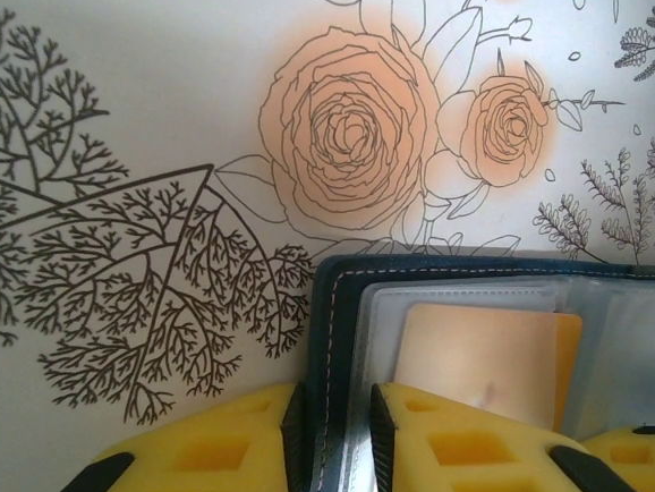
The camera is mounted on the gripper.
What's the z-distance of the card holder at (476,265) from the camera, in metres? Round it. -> Approx. 0.10m
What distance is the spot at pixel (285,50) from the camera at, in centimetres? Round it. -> Approx. 8cm
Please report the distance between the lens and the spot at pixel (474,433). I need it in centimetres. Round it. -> Approx. 7cm
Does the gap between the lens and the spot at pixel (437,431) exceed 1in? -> Yes
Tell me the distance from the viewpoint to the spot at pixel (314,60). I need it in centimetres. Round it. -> Approx. 8cm
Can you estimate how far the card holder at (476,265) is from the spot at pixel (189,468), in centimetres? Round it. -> Approx. 7cm
